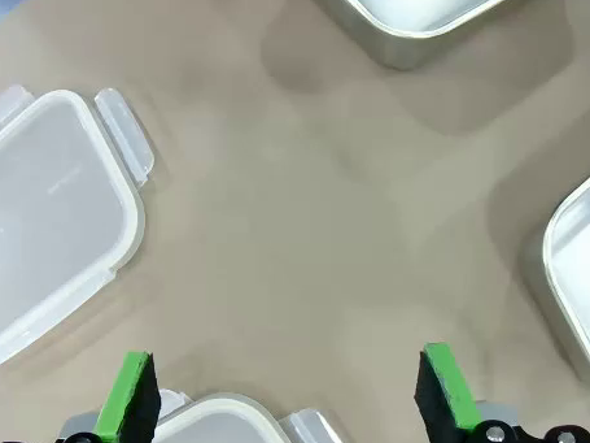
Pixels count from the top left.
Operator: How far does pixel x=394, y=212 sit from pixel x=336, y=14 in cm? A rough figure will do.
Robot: Pixel x=336, y=14 and pixel x=394, y=212 are 12 centimeters apart.
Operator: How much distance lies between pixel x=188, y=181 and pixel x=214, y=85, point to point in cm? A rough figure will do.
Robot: Pixel x=214, y=85 lies at a distance from pixel x=188, y=181 of about 6 centimeters.
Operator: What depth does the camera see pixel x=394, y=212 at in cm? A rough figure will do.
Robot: Pixel x=394, y=212 sits 25 centimeters from the camera.
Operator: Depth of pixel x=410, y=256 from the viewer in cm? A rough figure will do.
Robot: Looking through the camera, pixel x=410, y=256 is about 25 centimeters away.
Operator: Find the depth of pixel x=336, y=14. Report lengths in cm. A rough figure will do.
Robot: The camera sees pixel x=336, y=14 at a depth of 26 centimeters.
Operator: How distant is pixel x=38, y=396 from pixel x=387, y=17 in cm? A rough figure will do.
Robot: The real-world distance between pixel x=387, y=17 and pixel x=38, y=396 is approximately 33 centimeters.
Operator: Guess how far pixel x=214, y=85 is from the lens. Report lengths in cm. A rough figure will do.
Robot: The estimated depth of pixel x=214, y=85 from the camera is 27 centimeters.
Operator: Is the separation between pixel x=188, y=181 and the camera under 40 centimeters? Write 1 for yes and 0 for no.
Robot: 1
